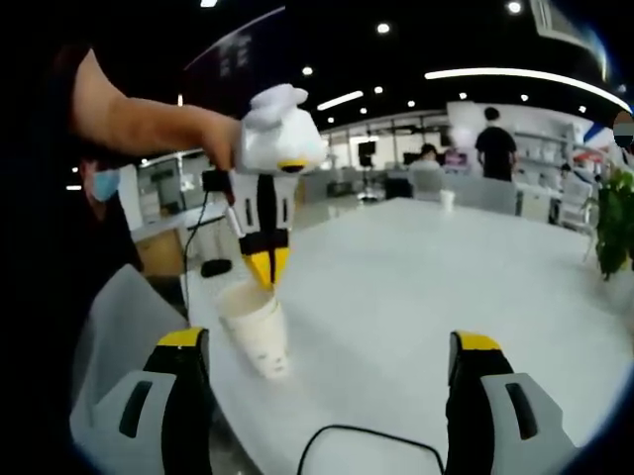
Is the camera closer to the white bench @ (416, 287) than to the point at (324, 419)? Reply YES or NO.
NO
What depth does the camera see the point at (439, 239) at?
About 58.1 cm
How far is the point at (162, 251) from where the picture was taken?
About 148.1 cm
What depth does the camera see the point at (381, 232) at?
About 70.2 cm
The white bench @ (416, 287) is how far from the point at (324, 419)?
About 29.8 cm
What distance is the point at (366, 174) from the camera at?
About 554.1 cm
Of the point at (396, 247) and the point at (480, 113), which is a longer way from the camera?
The point at (480, 113)
